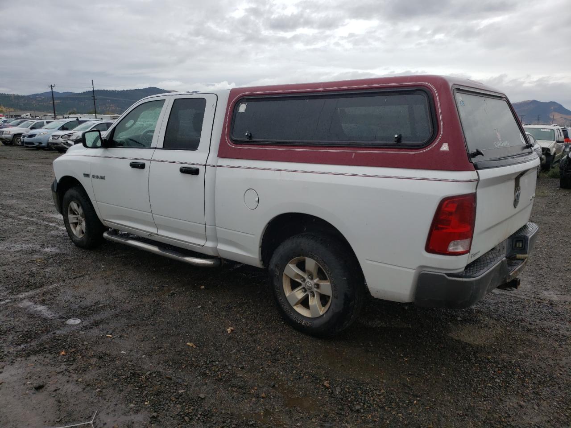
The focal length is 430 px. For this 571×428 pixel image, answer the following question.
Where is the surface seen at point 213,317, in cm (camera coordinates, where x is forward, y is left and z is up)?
(384, 65, -92)

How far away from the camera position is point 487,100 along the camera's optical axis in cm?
342

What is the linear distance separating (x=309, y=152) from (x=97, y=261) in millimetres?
3331

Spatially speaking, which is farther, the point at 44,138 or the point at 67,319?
the point at 44,138

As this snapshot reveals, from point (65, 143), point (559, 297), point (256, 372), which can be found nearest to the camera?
point (256, 372)

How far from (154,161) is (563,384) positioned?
3877 millimetres

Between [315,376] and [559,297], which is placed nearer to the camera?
[315,376]

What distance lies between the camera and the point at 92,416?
2533 millimetres

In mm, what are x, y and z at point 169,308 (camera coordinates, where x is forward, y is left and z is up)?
(3994, 1082, -882)

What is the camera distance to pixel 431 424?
8.24 feet

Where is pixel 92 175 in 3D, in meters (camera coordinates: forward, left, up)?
(5.05, 2.27, 0.45)

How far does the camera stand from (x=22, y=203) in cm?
879

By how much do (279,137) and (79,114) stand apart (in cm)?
4681

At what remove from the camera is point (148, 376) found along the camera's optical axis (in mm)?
2924

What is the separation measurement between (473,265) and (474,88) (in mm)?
1323

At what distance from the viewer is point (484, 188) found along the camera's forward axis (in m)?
2.73

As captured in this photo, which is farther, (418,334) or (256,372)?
(418,334)

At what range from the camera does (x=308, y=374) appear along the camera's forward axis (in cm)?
299

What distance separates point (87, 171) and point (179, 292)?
1.97 meters

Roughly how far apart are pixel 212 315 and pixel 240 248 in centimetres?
66

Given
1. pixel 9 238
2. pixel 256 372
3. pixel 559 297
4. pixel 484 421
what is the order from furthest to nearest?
pixel 9 238
pixel 559 297
pixel 256 372
pixel 484 421

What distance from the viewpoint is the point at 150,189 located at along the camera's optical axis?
438 centimetres

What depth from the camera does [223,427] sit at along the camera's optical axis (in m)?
2.46
